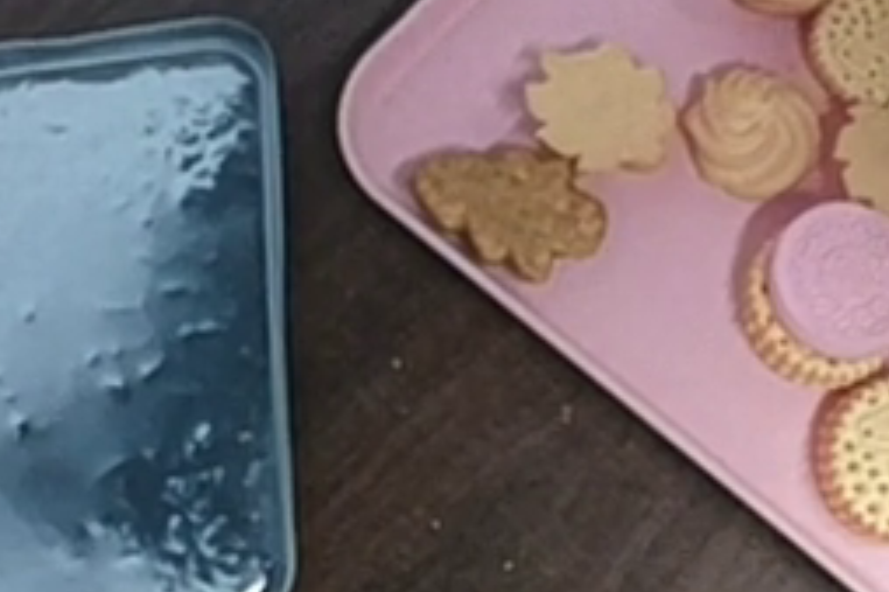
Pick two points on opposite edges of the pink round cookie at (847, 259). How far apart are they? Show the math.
Actual span ~ 4.4 cm
Endpoints: (847, 204), (847, 359)
Span in pixels = 359 - 204 = 155 px
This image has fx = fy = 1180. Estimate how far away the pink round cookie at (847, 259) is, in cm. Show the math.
Depth = focal length * actual span / span in pixels = 1180 * 4.4 / 155 = 33.5 cm
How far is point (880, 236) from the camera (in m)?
0.322
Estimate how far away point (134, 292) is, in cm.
33.6
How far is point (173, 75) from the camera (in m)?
0.355
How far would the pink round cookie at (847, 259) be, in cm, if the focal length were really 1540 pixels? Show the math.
Depth = focal length * actual span / span in pixels = 1540 * 4.4 / 155 = 43.7 cm
